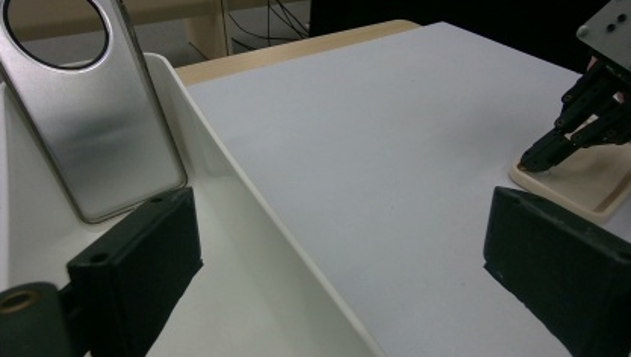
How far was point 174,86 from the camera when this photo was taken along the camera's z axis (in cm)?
22.3

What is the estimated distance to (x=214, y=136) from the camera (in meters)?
0.173

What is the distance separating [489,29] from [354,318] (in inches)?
49.76

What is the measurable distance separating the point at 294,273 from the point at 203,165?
0.122m

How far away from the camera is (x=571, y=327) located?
2.83 inches

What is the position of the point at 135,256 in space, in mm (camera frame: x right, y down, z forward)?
(-36, 16, 66)

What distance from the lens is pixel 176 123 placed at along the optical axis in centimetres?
26.5

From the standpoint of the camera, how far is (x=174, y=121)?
265 mm

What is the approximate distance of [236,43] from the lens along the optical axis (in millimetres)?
2038

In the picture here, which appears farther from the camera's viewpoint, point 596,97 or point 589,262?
point 596,97

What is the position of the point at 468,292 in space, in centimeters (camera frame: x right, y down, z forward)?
(10.3, 7.7, 22.1)

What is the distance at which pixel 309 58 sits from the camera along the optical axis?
0.479 meters

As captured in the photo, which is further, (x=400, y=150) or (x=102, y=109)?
(x=400, y=150)

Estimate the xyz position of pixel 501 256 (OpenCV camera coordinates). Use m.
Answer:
(0.052, 0.022, 0.092)

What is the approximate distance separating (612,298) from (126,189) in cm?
26.9

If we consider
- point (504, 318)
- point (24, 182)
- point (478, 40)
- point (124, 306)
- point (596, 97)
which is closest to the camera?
point (124, 306)

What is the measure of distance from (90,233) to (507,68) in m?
0.559

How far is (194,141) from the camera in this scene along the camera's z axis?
0.227m

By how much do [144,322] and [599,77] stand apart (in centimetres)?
35.1

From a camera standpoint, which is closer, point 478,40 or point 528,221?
point 528,221

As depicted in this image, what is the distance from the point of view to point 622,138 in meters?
0.255

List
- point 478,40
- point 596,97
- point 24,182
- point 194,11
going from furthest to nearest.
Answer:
1. point 194,11
2. point 478,40
3. point 596,97
4. point 24,182

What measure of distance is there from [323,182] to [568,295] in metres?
0.225
